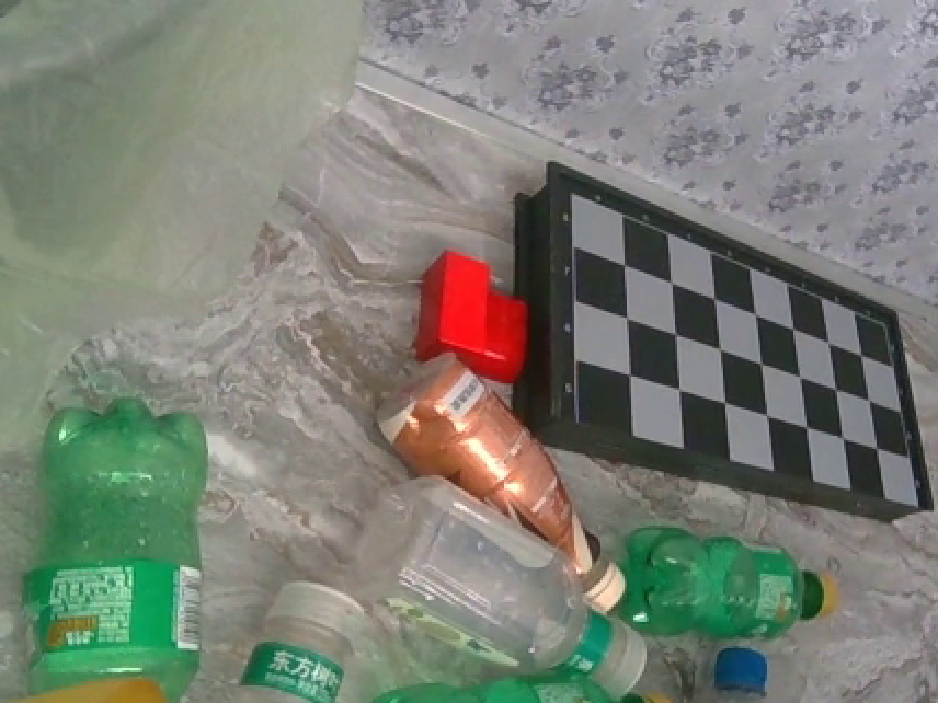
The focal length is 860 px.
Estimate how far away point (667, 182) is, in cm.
70.5
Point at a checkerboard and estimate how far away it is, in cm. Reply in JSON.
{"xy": [689, 355], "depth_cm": 56.6}
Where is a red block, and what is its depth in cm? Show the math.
Pixel: (474, 323)
Endpoints: (421, 301), (527, 330)
Span in pixels = sqrt((527 - 421)^2 + (330 - 301)^2) = 110 px
Physical span: about 6.5 cm
Distance = focal length * physical span / span in pixels = 860 * 6.5 / 110 = 50.8 cm
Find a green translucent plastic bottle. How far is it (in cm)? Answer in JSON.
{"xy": [115, 585], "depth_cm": 30.9}
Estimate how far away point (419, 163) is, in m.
0.545
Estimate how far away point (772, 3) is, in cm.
54.4
